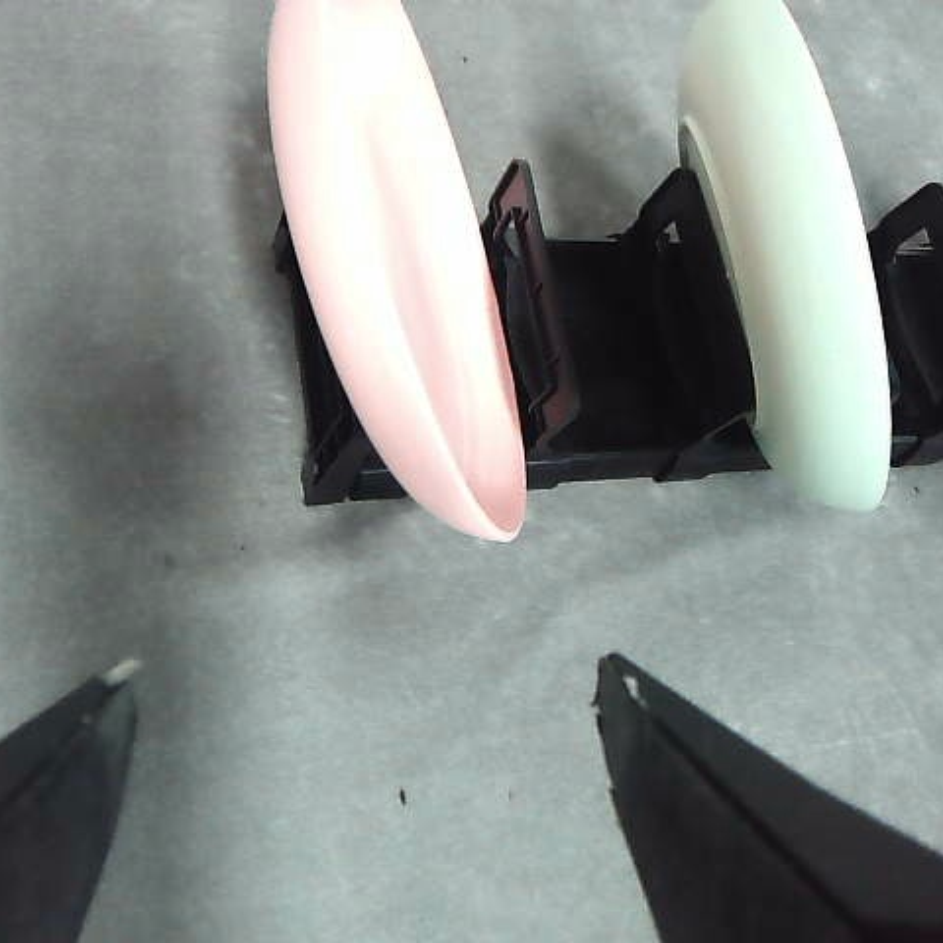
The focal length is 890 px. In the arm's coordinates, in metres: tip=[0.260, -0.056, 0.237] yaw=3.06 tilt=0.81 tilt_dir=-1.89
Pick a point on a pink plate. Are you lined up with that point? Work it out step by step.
Pink plate: pixel (403, 362)
Spot straight below the gripper: (229, 802)
Gap right in the picture: about 0.023 m
Gap up in the picture: about 0.094 m
Picture right, in the arm's axes = (cos(yaw), sin(yaw)) = (cos(3.06), sin(3.06)) = (-0.997, 0.082)
Picture up, in the arm's axes = (-sin(yaw), cos(yaw)) = (-0.082, -0.997)
Move = gap right * picture right + gap up * picture up = 0.023 * (-0.997, 0.082) + 0.094 * (-0.082, -0.997) = (-0.031, -0.092) m
New position = tip + move = (0.260, -0.056) + (-0.031, -0.092) = (0.229, -0.148) m
Length of the move = sqrt((-0.031)^2 + (-0.092)^2) = 0.097 m
Lined up (within 0.02 m)? 0.097 >= 0.02, so no
